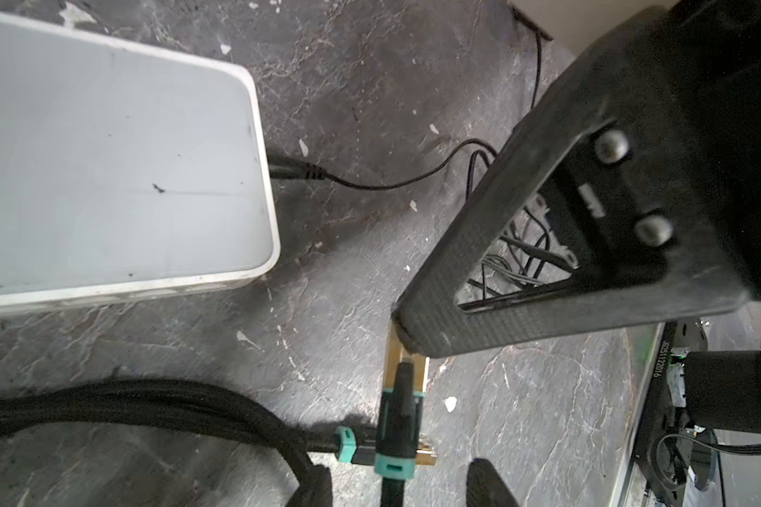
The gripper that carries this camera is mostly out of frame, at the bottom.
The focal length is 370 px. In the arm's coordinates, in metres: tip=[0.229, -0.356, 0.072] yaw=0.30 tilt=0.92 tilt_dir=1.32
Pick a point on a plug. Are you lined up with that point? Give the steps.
Plug: at (400, 422)
Going straight down, the gripper lands at: (388, 487)
Gap right in the picture ≈ 0.002 m
Gap up in the picture ≈ 0.015 m
Picture right, in the arm's axes = (cos(yaw), sin(yaw)) = (cos(0.30), sin(0.30)) = (0.955, 0.296)
Picture up, in the arm's axes = (-sin(yaw), cos(yaw)) = (-0.296, 0.955)
Move = gap right * picture right + gap up * picture up = 0.002 * (0.955, 0.296) + 0.015 * (-0.296, 0.955) = (-0.003, 0.015) m
Target = tip + move = (0.229, -0.356) + (-0.003, 0.015) = (0.226, -0.341) m
Distance to move = sqrt((-0.003)^2 + 0.015^2) = 0.015 m
Lined up (within 0.02 m)? 0.015 < 0.02, so yes
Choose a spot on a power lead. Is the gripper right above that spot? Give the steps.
Power lead: at (388, 184)
Going straight down, the gripper lands at: (388, 487)
Gap right in the picture ≈ 0.032 m
Gap up in the picture ≈ 0.117 m
Picture right, in the arm's axes = (cos(yaw), sin(yaw)) = (cos(0.30), sin(0.30)) = (0.955, 0.296)
Picture up, in the arm's axes = (-sin(yaw), cos(yaw)) = (-0.296, 0.955)
Move = gap right * picture right + gap up * picture up = 0.032 * (0.955, 0.296) + 0.117 * (-0.296, 0.955) = (-0.004, 0.121) m
Target = tip + move = (0.229, -0.356) + (-0.004, 0.121) = (0.225, -0.235) m
Distance to move = sqrt((-0.004)^2 + 0.121^2) = 0.121 m
Lined up (within 0.02 m)? 0.121 >= 0.02, so no
